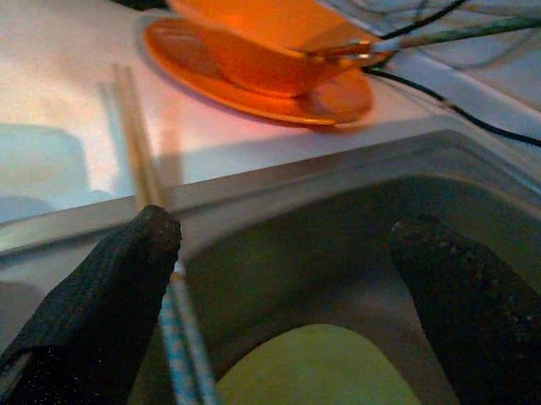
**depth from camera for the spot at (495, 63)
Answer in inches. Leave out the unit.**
14.2

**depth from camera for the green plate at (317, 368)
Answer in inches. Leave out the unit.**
12.1

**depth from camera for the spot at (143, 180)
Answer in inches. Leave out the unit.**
7.1

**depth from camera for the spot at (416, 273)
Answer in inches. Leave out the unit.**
3.5

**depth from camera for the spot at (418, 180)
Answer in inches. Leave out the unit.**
11.3

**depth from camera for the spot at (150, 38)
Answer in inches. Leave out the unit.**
12.2

